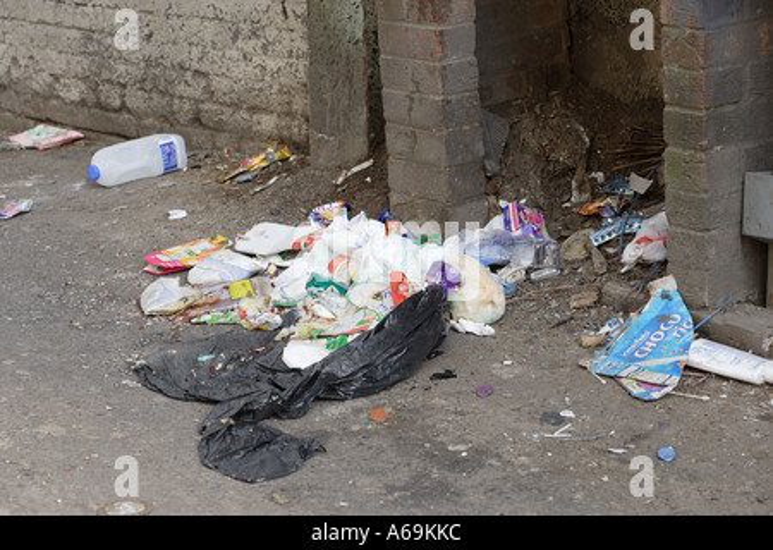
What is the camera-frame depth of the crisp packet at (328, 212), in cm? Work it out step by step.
Opposite edges: (308, 219), (347, 209)
Physical size across the view ~ 23.4 cm
Apparent size = sqrt((347 - 308)**2 + (219 - 209)**2) = 40 px
Focal length ~ 1140 px
Depth = focal length * physical size / apparent size = 1140 * 23.4 / 40 = 666.9 cm
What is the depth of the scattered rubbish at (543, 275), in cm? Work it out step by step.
Opposite edges: (529, 278), (560, 269)
Physical size across the view ~ 16.5 cm
Apparent size = sqrt((560 - 529)**2 + (278 - 269)**2) = 32 px
Depth = focal length * physical size / apparent size = 1140 * 16.5 / 32 = 587.8 cm
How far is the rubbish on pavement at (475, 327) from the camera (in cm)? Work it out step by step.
Opposite edges: (449, 323), (495, 332)
Physical size across the view ~ 22.1 cm
Apparent size = sqrt((495 - 449)**2 + (332 - 323)**2) = 47 px
Depth = focal length * physical size / apparent size = 1140 * 22.1 / 47 = 536.0 cm
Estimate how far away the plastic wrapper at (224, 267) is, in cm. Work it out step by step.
Opposite edges: (187, 280), (258, 262)
Physical size across the view ~ 39.0 cm
Apparent size = sqrt((258 - 187)**2 + (280 - 262)**2) = 73 px
Depth = focal length * physical size / apparent size = 1140 * 39.0 / 73 = 609.0 cm
